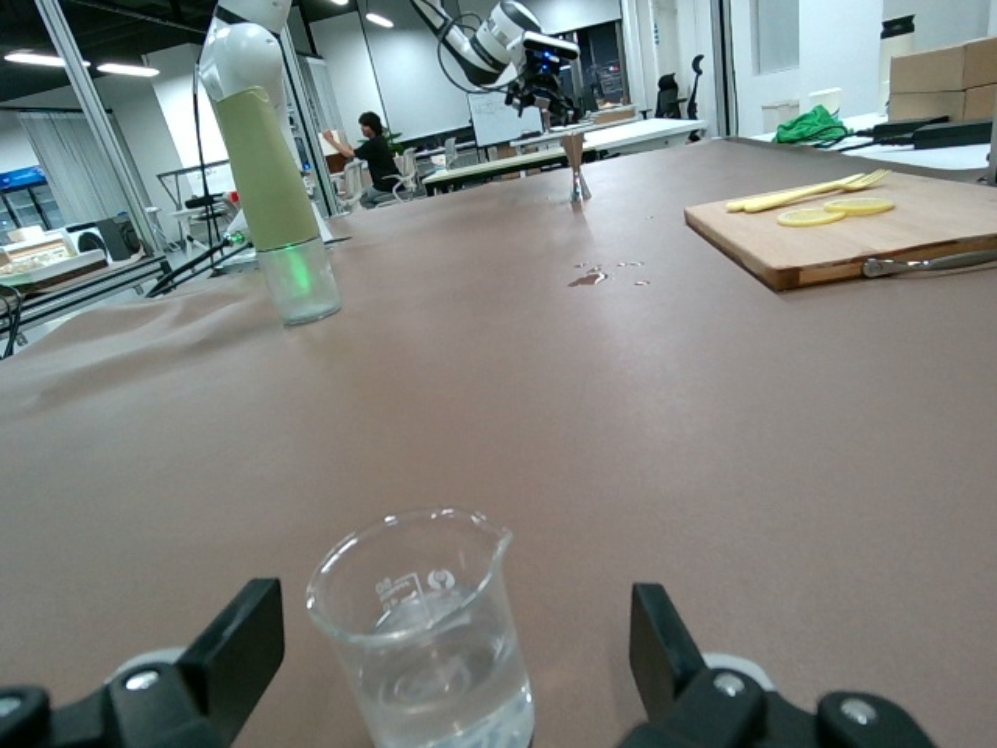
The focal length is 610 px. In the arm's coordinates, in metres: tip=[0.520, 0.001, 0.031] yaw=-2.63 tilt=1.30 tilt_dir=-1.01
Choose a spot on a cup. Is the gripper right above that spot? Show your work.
Cup: pixel (407, 596)
Going straight down, the gripper lands at: (465, 606)
Error right in the image ~ -0.016 m
Error up in the image ~ 0.003 m
Image right, in the arm's axes = (cos(yaw), sin(yaw)) = (cos(-2.63), sin(-2.63)) = (-0.872, -0.490)
Image up, in the arm's axes = (-sin(yaw), cos(yaw)) = (0.490, -0.872)
Move = error right * image right + error up * image up = -0.016 * (-0.872, -0.490) + 0.003 * (0.490, -0.872) = (0.015, 0.005) m
Target = tip + move = (0.520, 0.001) + (0.015, 0.005) = (0.535, 0.006) m
Length of the move = sqrt(0.015**2 + 0.005**2) = 0.016 m
Lined up (within 0.02 m)? 0.016 < 0.02, so yes
